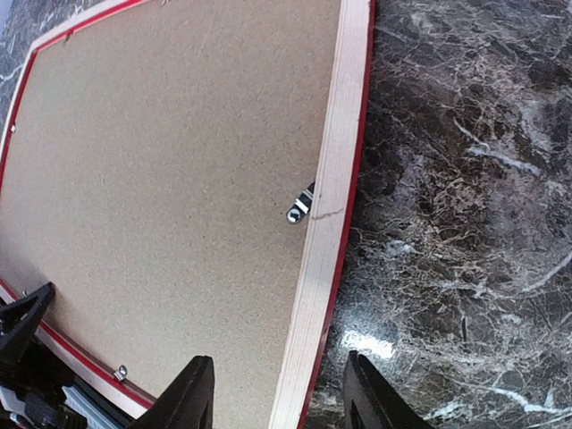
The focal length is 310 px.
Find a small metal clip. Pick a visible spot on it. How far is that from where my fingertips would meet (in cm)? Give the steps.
Where the fingertips would meet: pixel (279, 370), depth ≈ 9.4 cm
Small metal clip: pixel (299, 207), depth ≈ 17.3 cm
Ahead = object depth - fingertip depth = 17.3 - 9.4 = 7.9 cm
Right of the fingertips ≈ 1.2 cm
Down from the fingertips ≈ -5.6 cm
Total distance = sqrt(ahead^2 + right^2 + down^2) = sqrt(7.9^2 + 1.2^2 + (-5.6)^2) = 9.8 cm
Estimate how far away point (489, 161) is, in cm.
14.1
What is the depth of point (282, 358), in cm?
17.5
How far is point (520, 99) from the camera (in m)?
0.128
